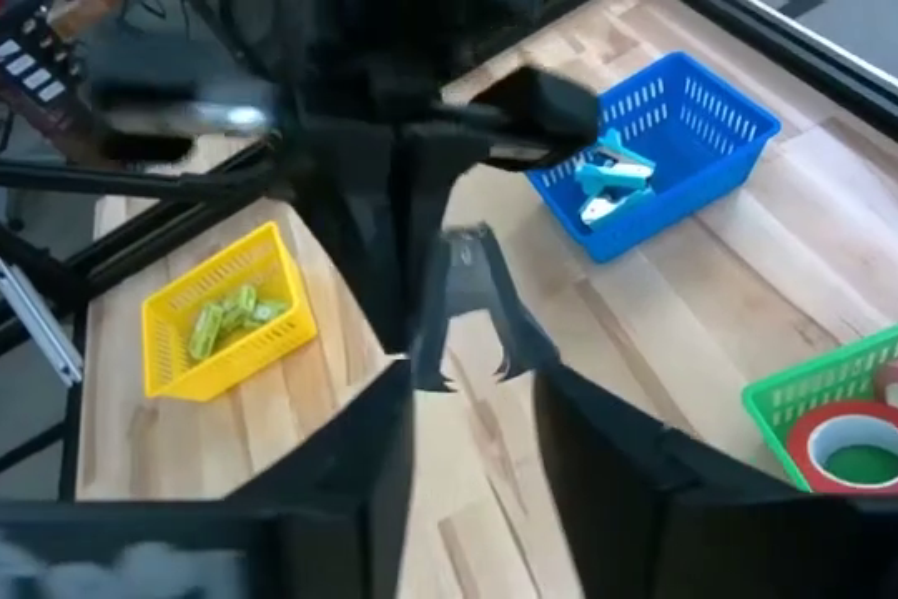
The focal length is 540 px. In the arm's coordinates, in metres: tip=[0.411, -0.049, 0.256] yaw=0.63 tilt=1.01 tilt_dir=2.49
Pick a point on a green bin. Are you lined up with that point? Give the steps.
Green bin: at (857, 405)
Where the gripper would land, going straight down: (644, 564)
Error right in the picture ≈ 0.124 m
Error up in the picture ≈ 0.065 m
Picture right, in the arm's axes = (cos(yaw), sin(yaw)) = (cos(0.63), sin(0.63)) = (0.808, 0.589)
Picture up, in the arm's axes = (-sin(yaw), cos(yaw)) = (-0.589, 0.808)
Move = error right × picture right + error up × picture up = 0.124 × (0.808, 0.589) + 0.065 × (-0.589, 0.808) = (0.062, 0.126) m
New position = tip + move = (0.411, -0.049) + (0.062, 0.126) = (0.473, 0.077) m
Distance to move = √(0.062² + 0.126²) = 0.140 m
Lined up (within 0.02 m)? 0.140 ≥ 0.02, so no
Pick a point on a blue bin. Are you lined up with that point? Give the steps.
Blue bin: at (657, 147)
Where the gripper would land, going straight down: (644, 564)
Error right in the picture ≈ 0.074 m
Error up in the picture ≈ 0.310 m
Picture right, in the arm's axes = (cos(yaw), sin(yaw)) = (cos(0.63), sin(0.63)) = (0.808, 0.589)
Picture up, in the arm's axes = (-sin(yaw), cos(yaw)) = (-0.589, 0.808)
Move = error right × picture right + error up × picture up = 0.074 × (0.808, 0.589) + 0.310 × (-0.589, 0.808) = (-0.123, 0.294) m
New position = tip + move = (0.411, -0.049) + (-0.123, 0.294) = (0.288, 0.245) m
Distance to move = √((-0.123)² + 0.294²) = 0.319 m
Lined up (within 0.02 m)? 0.319 ≥ 0.02, so no
